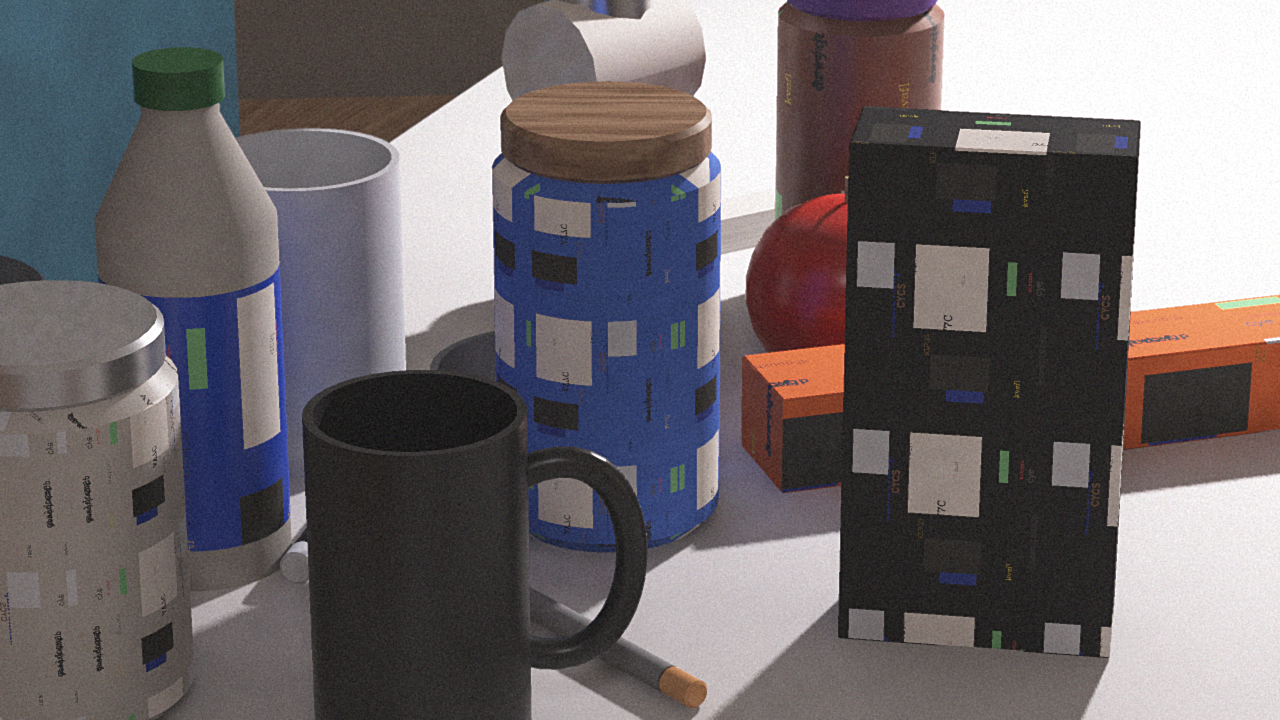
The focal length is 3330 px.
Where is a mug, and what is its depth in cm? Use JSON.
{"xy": [440, 549], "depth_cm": 98.3}
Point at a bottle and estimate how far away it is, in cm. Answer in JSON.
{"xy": [213, 306], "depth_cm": 110.2}
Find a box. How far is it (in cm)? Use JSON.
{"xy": [985, 377], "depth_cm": 106.0}
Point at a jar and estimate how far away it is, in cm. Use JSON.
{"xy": [612, 298], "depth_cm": 112.5}
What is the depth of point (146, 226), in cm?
109.4
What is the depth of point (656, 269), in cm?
112.5
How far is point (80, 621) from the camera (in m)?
1.014
